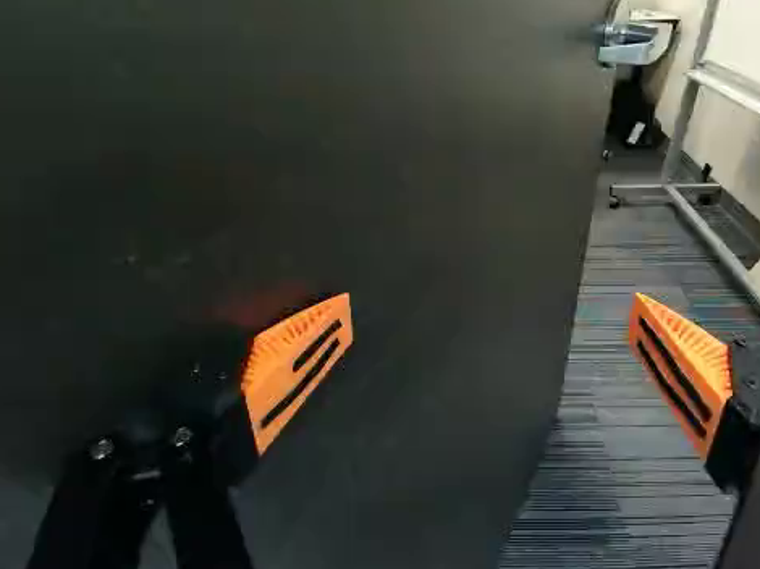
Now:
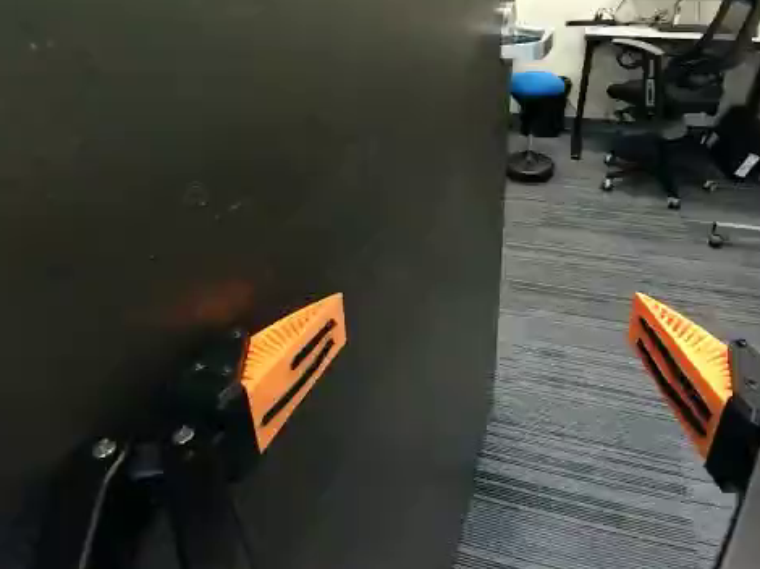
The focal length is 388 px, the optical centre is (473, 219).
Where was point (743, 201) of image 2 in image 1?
[632, 164]
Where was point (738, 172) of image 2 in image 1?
[629, 139]
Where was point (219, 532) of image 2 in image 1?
on the gripper
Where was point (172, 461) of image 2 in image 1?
on the gripper
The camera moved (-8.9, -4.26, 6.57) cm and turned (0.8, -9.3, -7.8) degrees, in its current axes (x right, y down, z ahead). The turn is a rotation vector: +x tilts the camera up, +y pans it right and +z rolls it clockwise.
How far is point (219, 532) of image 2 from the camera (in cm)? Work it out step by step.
In image 1: it moves with the camera, so can't triangulate
Depth by eye ≈ 8.4 cm
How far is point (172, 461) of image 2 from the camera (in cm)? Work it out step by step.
In image 1: it moves with the camera, so can't triangulate
Depth by eye ≈ 9.9 cm
